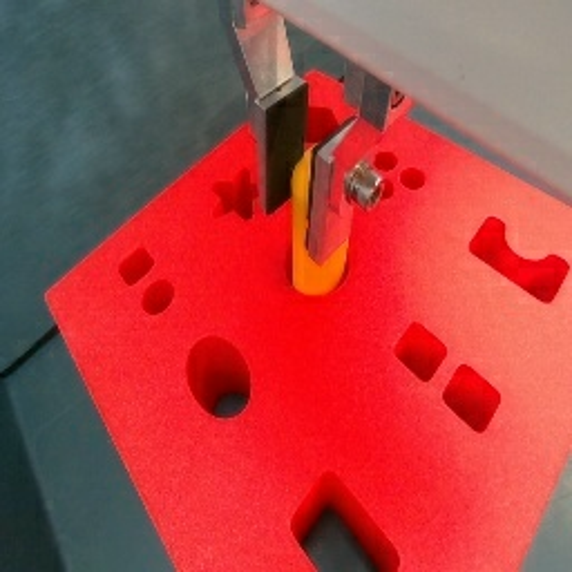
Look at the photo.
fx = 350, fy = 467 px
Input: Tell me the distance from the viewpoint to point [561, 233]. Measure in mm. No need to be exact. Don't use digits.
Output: one hundred eighty millimetres
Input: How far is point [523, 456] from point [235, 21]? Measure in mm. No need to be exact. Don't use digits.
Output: one hundred fifty-eight millimetres
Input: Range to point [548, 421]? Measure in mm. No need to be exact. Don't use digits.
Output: one hundred thirty-nine millimetres
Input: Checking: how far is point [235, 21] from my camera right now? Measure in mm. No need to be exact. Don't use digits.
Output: one hundred eleven millimetres
